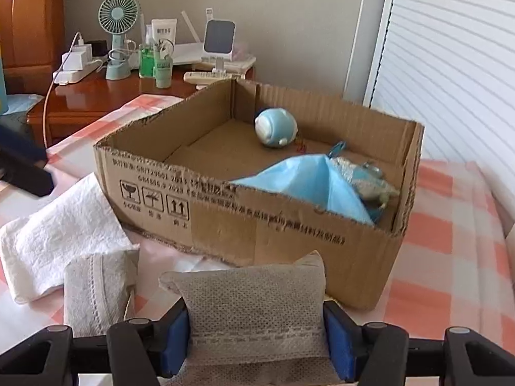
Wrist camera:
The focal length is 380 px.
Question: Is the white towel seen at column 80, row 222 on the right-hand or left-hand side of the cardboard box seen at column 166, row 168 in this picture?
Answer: left

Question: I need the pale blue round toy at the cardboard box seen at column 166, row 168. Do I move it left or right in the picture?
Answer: left

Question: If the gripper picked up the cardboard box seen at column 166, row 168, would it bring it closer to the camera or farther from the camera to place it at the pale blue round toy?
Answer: farther

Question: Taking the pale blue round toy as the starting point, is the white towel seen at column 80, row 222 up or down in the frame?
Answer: down

